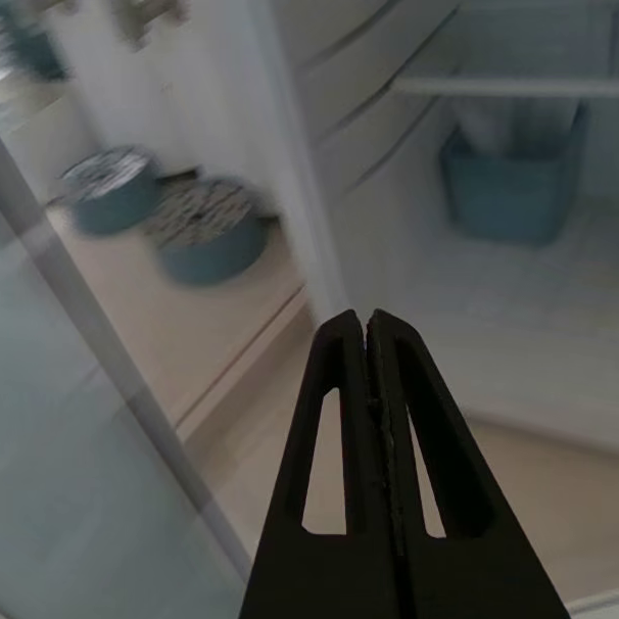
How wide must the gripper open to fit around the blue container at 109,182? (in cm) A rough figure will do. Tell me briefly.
About 11cm, judging by the image.
